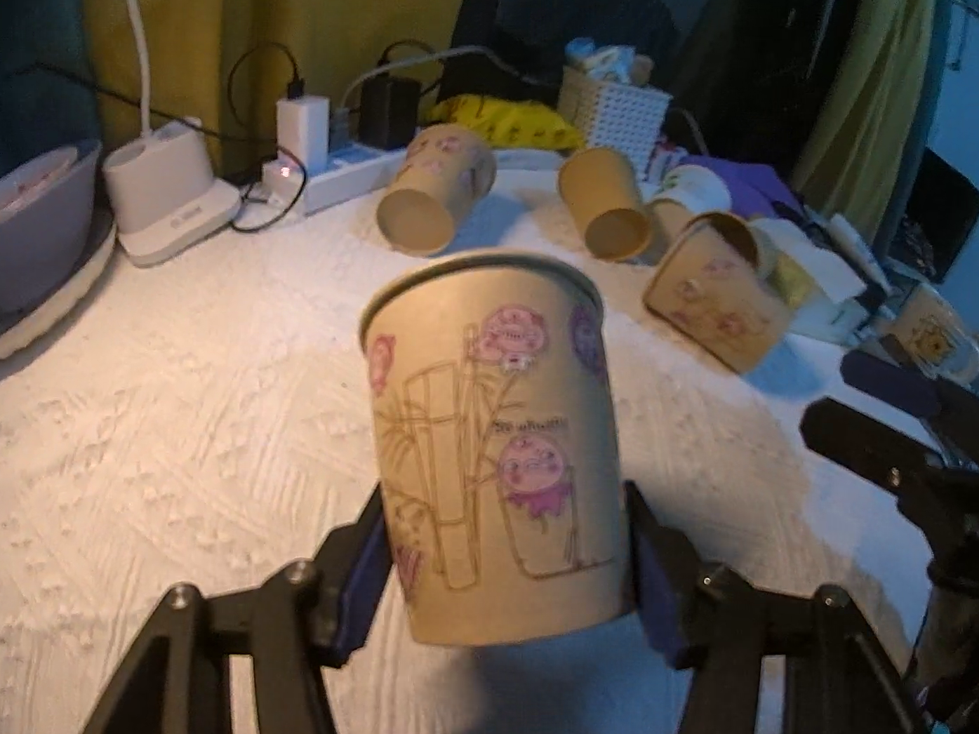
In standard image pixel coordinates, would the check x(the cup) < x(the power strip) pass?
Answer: no
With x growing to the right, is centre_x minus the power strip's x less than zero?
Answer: no
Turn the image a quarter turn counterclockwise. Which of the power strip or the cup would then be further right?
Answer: the cup
